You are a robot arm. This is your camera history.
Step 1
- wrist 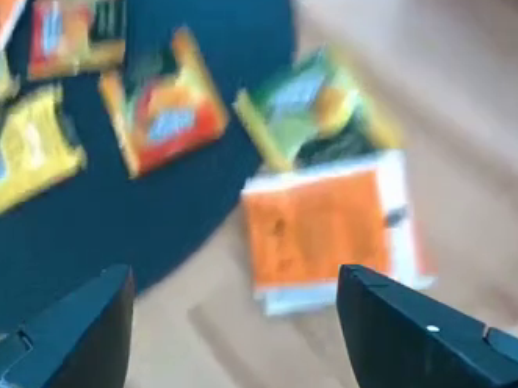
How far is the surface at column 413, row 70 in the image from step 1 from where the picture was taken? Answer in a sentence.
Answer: The camera is separated from the surface at column 413, row 70 in the image from step 1 by 30 centimetres.
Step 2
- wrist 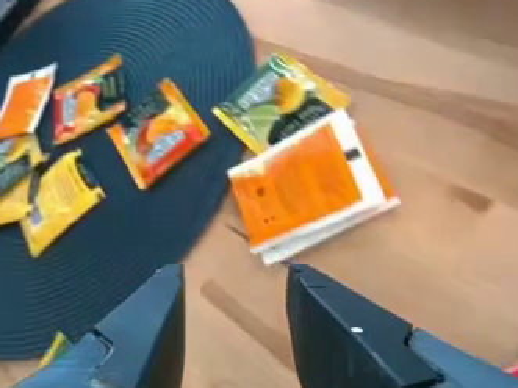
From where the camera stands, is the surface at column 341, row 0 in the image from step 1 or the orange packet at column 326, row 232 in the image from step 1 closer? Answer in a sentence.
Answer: Looking at the surface at column 341, row 0 in the image from step 1 and the orange packet at column 326, row 232 in the image from step 1, the camera sits closer to the orange packet at column 326, row 232 in the image from step 1.
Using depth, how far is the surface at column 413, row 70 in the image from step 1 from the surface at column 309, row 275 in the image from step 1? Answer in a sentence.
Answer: distance from the surface at column 413, row 70 in the image from step 1 to the surface at column 309, row 275 in the image from step 1 is roughly 13 centimetres
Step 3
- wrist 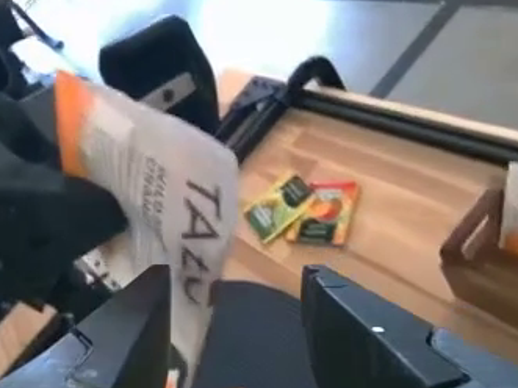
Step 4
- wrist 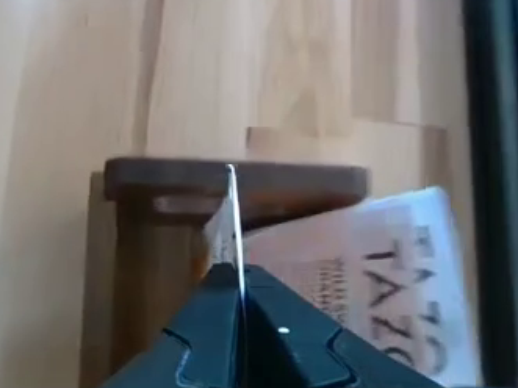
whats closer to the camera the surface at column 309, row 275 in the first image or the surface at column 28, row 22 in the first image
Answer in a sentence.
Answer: Between the surface at column 309, row 275 in the first image and the surface at column 28, row 22 in the first image, the one more in the foreground is the surface at column 309, row 275 in the first image.
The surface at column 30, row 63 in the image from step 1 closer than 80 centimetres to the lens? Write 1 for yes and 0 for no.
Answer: 1
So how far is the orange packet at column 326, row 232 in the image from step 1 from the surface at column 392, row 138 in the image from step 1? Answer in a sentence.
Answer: The straight-line distance between the orange packet at column 326, row 232 in the image from step 1 and the surface at column 392, row 138 in the image from step 1 is 6 centimetres.
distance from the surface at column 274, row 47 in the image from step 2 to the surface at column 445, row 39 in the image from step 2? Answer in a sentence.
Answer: The estimated distance from the surface at column 445, row 39 in the image from step 2 to the surface at column 274, row 47 in the image from step 2 is 12 centimetres.
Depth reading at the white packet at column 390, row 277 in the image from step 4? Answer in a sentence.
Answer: The depth at the white packet at column 390, row 277 in the image from step 4 is 12 centimetres.
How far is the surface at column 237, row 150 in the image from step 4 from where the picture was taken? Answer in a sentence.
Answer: From the lens, the surface at column 237, row 150 in the image from step 4 is about 20 centimetres away.
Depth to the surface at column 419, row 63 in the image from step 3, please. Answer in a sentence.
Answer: The surface at column 419, row 63 in the image from step 3 has a depth from the camera of 181 centimetres.
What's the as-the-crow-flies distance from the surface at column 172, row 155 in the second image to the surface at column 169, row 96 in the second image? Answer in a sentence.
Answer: Taking depth into account, the surface at column 172, row 155 in the second image and the surface at column 169, row 96 in the second image are 6 centimetres apart.
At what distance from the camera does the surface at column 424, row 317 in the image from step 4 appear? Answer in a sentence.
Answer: As far as I can tell, the surface at column 424, row 317 in the image from step 4 is 12 centimetres from the camera.
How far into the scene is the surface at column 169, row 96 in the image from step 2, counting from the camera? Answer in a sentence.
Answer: Looking through the camera, the surface at column 169, row 96 in the image from step 2 is about 39 centimetres away.
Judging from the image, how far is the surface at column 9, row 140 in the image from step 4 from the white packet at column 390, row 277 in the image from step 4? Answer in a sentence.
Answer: distance from the surface at column 9, row 140 in the image from step 4 to the white packet at column 390, row 277 in the image from step 4 is roughly 14 centimetres
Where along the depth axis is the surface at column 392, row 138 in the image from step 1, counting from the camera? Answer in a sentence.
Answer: The distance between the lens and the surface at column 392, row 138 in the image from step 1 is 29 centimetres.
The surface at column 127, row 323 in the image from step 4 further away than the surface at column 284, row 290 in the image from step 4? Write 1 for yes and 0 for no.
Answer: 1
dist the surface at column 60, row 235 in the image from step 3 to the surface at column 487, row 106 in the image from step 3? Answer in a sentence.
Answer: The distance separating the surface at column 60, row 235 in the image from step 3 and the surface at column 487, row 106 in the image from step 3 is roughly 162 centimetres.
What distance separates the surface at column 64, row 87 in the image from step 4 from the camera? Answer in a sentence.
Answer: The camera is separated from the surface at column 64, row 87 in the image from step 4 by 19 centimetres.
